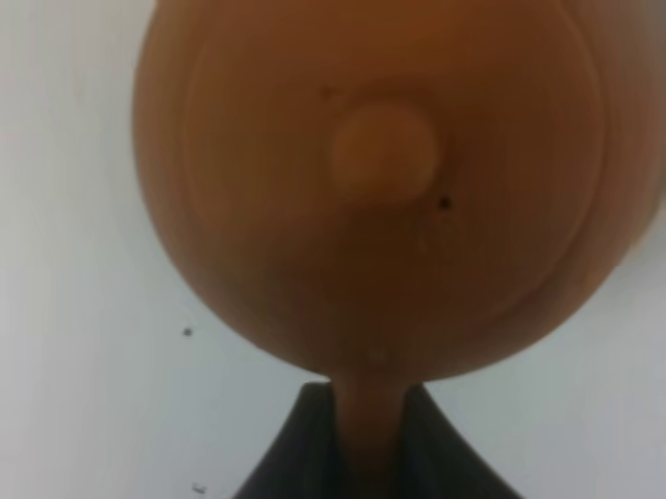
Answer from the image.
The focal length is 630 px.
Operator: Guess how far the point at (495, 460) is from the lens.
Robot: around 17.6 centimeters
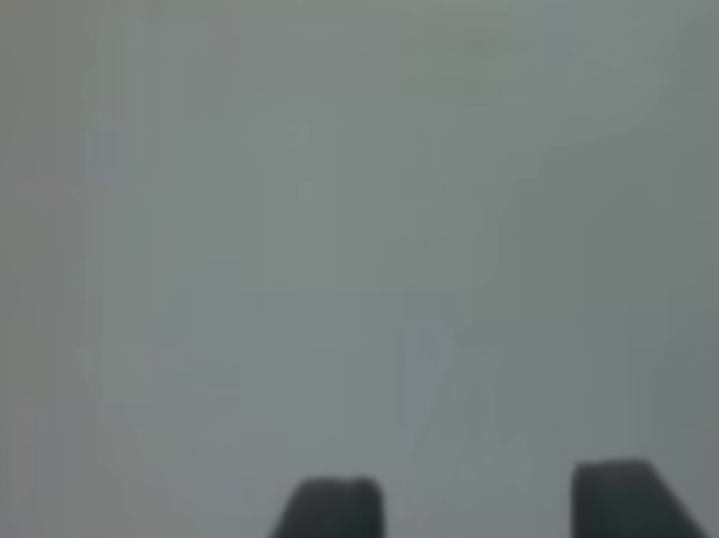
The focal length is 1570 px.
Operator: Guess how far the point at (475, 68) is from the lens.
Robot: around 39.9 centimeters
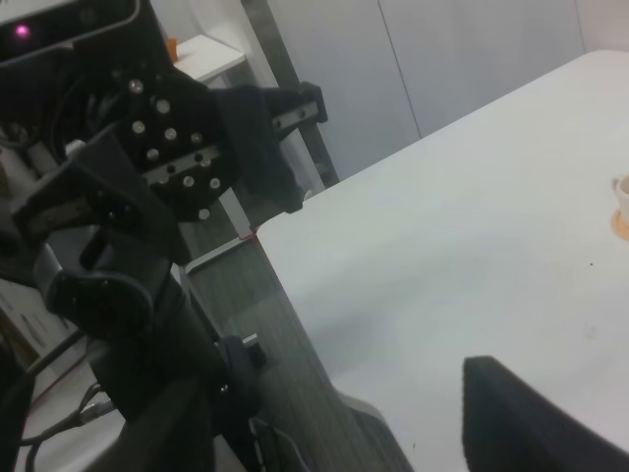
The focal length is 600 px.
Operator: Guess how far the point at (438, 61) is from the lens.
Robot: around 131.0 centimeters
